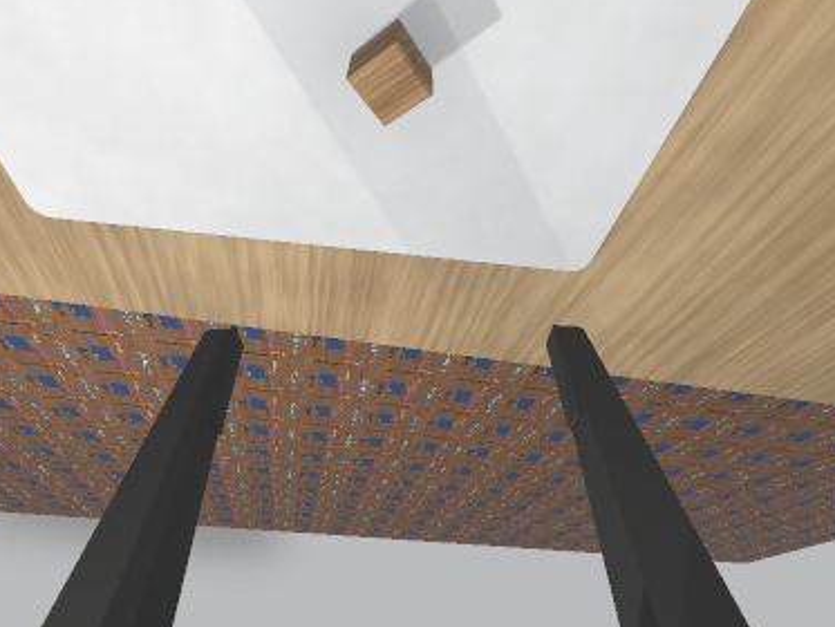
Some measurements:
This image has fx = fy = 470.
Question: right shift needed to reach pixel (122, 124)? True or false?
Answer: False

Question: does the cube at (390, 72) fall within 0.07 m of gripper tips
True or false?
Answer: False

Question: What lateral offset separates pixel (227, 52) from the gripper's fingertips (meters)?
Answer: 0.074 m to the left

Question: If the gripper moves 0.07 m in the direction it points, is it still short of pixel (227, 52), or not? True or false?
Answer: True

